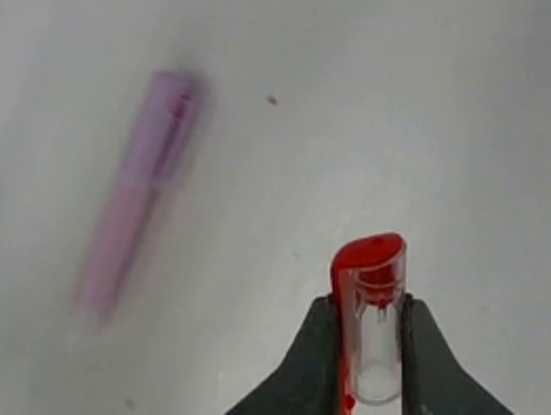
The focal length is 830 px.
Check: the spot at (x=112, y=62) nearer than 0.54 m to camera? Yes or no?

Yes.

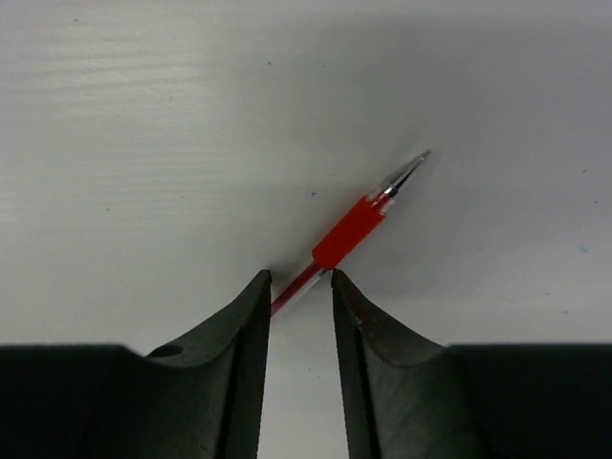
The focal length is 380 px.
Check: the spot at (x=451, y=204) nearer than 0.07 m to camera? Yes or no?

No.

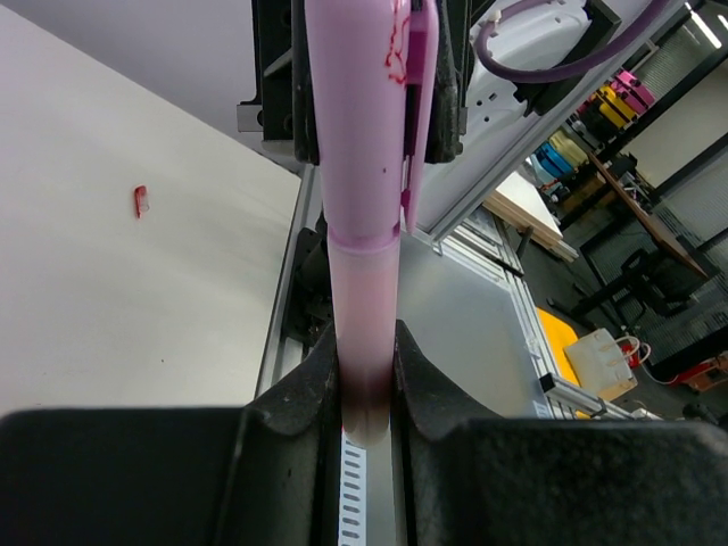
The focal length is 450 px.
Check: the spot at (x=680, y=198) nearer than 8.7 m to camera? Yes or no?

Yes.

